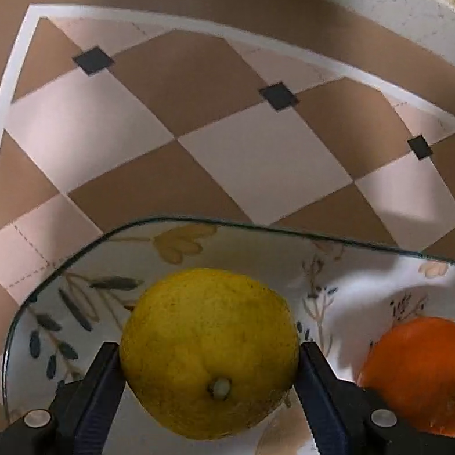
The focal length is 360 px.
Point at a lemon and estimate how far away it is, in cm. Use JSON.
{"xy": [209, 353], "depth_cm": 9.3}
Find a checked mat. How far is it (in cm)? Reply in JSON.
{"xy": [146, 139], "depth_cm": 14.1}
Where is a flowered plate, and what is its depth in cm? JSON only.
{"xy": [65, 302], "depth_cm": 12.1}
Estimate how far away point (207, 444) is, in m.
0.152
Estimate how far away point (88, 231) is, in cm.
14.1
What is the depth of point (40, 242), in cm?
13.9
